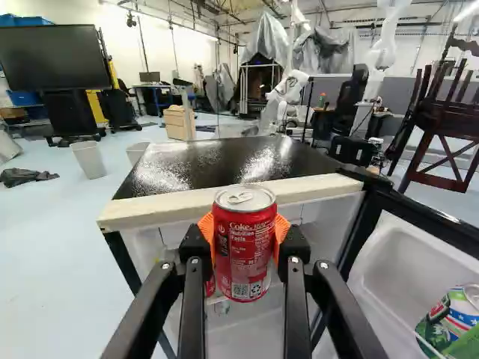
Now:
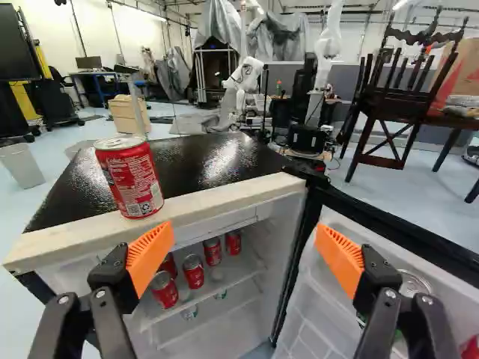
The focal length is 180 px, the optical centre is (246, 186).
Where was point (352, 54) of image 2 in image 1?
[406, 66]
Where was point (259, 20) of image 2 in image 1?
[306, 35]
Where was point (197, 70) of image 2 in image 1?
[242, 84]
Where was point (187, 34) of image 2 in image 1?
[235, 52]
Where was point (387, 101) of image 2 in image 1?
[448, 115]
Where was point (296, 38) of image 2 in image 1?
[344, 51]
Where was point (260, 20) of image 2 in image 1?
[307, 35]
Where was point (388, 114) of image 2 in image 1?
[450, 129]
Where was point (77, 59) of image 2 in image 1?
[140, 74]
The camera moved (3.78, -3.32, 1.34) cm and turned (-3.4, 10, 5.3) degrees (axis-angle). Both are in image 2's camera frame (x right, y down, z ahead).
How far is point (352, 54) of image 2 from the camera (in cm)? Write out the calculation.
In image 1: (406, 66)
Lens distortion: too large to triangulate
Depth by eye: about 627.0 cm
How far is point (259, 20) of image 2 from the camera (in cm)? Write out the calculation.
In image 1: (306, 35)
Lens distortion: small
Without the rotation = (306, 35) rotated by (3.4, -10, -5.3) degrees = (260, 18)
Parallax in y = 18 - 20 = -2 px, too small to triangulate
Depth by eye: about 299.2 cm
